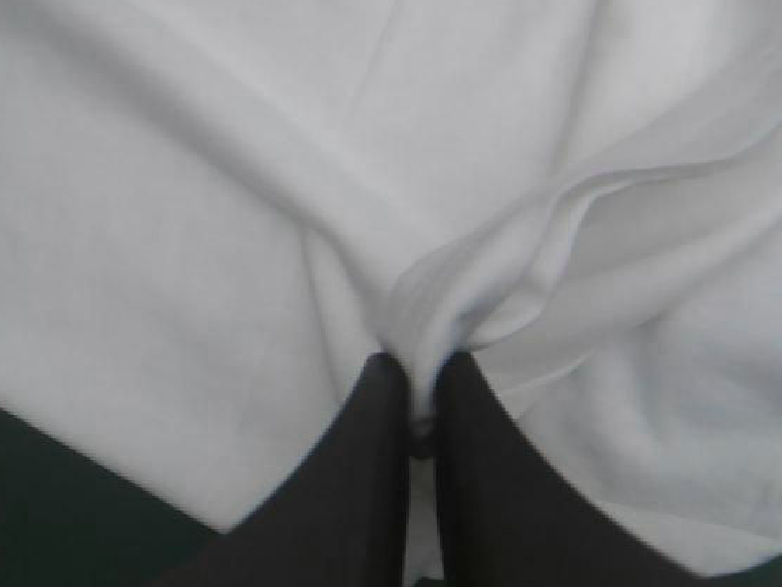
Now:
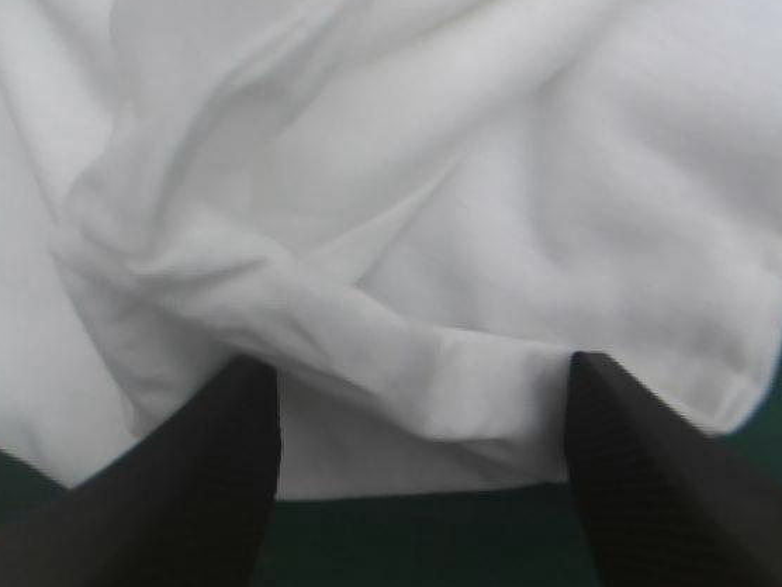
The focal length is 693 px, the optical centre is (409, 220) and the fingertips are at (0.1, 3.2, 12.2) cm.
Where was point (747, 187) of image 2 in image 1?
out of view
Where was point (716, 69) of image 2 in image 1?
[753, 325]
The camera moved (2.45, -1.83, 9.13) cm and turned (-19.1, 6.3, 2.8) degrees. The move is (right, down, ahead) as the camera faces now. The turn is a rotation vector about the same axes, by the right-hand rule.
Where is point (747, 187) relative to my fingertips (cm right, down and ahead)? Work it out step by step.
In image 1: out of view, so can't triangulate
Estimated depth ≈ 11.9 cm
Right of the camera = (x - centre x) · depth / focal length = (747 - 409) · 11.9 / 693 = 5.8 cm
Down from the camera = (y - centre y) · depth / focal length = (187 - 220) · 11.9 / 693 = -0.6 cm
Offset = (right, down, depth) - fingertips = (5.8, -0.6, 11.9) - (0.1, 3.2, 12.2) = (5.7, -3.8, -0.3) cm
Is that point where the fingertips would close? no
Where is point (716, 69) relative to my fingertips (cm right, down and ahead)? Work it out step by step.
In image 1: (753, 325)
Lens distortion: small
Corrected for the turn = (753, 325) rotated by (19.1, -6.3, -2.8) degrees = (664, 77)
Shift in x = 664 - 716 = -52 px
Pixels from centre = 664 - 409 = 255 px
Depth = (focal length · move right - pixels from centre · move ahead) / shift = (693 · 2.45 - 255 · 9.13) / (-52) = (1697.85 - 2328.15) / (-52) = -630.3 / (-52) = 12.1 cm
Right of the camera = (x - centre x) · depth / focal length = (716 - 409) · 12.1 / 693 = 5.4 cm
Down from the camera = (y - centre y) · depth / focal length = (69 - 220) · 12.1 / 693 = -2.6 cm
Offset = (right, down, depth) - fingertips = (5.4, -2.6, 12.1) - (0.1, 3.2, 12.2) = (5.3, -5.8, -0.1) cm
Is that point where the fingertips would close? no
